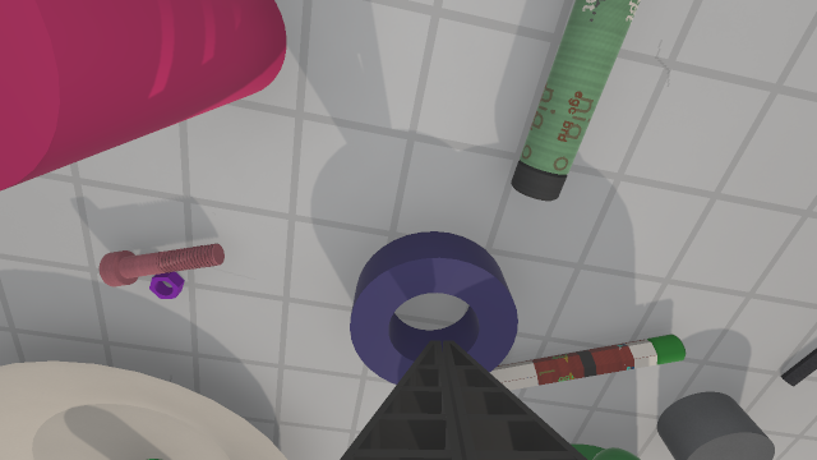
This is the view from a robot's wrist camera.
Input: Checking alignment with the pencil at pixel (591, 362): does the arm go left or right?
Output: right
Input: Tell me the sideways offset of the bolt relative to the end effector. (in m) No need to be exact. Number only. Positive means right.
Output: -0.10
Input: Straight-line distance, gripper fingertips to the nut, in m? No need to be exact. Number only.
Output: 0.11
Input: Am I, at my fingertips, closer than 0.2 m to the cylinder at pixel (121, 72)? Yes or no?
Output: Yes.
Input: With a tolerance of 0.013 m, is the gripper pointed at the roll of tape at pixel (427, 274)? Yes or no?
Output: No.
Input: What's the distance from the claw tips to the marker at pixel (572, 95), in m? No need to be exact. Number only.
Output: 0.09
